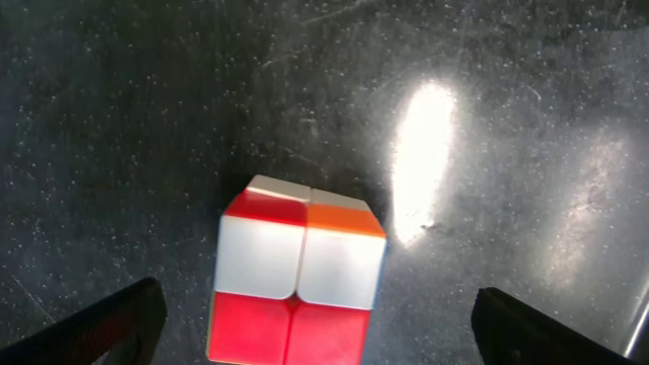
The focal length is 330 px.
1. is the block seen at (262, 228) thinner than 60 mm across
Yes
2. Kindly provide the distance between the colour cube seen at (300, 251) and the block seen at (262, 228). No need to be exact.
15 mm
